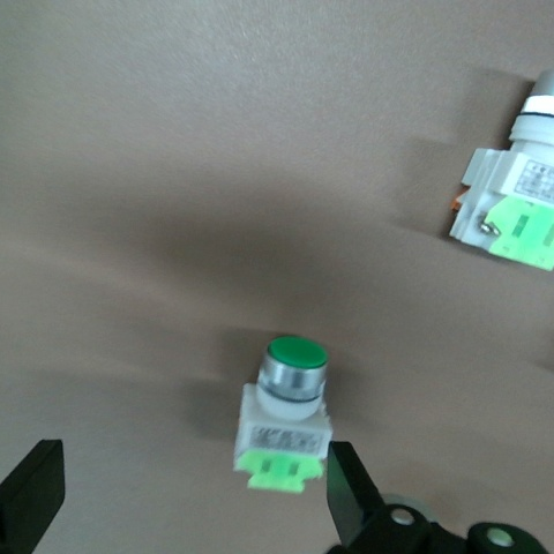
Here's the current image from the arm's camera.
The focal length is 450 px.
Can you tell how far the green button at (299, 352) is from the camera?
19.4 cm

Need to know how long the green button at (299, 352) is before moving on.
2.6 cm

